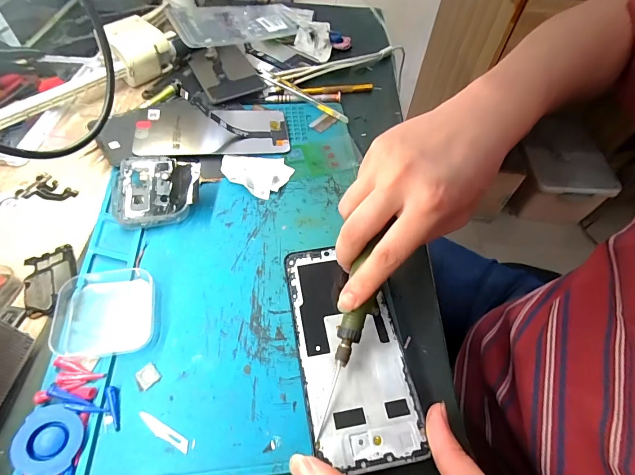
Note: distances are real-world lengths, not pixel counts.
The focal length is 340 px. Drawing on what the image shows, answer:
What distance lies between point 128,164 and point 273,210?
0.139 meters

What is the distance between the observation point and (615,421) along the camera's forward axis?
0.234 meters

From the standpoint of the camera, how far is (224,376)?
0.239 metres

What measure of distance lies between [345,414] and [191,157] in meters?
0.281

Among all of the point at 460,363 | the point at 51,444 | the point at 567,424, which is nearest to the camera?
the point at 51,444

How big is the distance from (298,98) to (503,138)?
0.262 m

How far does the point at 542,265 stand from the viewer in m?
1.076

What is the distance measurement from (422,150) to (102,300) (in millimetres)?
257

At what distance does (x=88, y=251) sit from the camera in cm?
28.9

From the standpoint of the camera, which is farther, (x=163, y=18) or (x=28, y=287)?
(x=163, y=18)

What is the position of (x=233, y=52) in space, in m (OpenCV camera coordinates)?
(-0.113, -0.249, 0.464)

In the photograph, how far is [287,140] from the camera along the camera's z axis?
0.383 m

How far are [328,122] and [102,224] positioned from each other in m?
0.261

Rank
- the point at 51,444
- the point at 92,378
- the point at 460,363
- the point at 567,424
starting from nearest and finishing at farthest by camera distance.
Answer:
the point at 51,444 → the point at 92,378 → the point at 567,424 → the point at 460,363

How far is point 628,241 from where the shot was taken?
0.269m

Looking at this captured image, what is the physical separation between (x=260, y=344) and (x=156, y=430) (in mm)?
83

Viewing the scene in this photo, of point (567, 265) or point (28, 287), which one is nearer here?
point (28, 287)

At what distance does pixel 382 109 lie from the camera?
42.8cm

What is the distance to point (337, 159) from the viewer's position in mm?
367

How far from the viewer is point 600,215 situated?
125.1 centimetres

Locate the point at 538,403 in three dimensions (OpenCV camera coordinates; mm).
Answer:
(180, 136, 282)

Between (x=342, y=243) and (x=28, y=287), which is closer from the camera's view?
(x=342, y=243)

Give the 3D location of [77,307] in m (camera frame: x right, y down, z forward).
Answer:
(-0.180, 0.052, 0.257)
